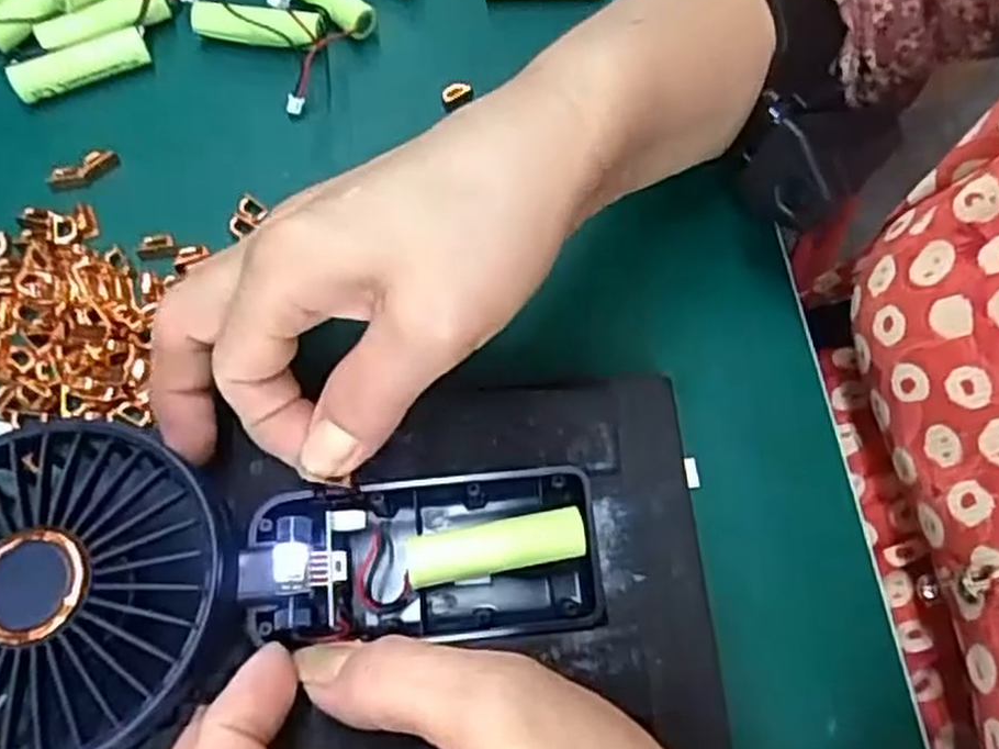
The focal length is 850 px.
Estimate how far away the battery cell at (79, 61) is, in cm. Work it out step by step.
Endpoints: (11, 89), (147, 45)
Real size ≈ 5.5 cm
Size in pixels = √((147 - 11)² + (89 - 45)²) = 143 px
Distance = focal length · real size / size in pixels = 850 · 5.5 / 143 = 32.7 cm
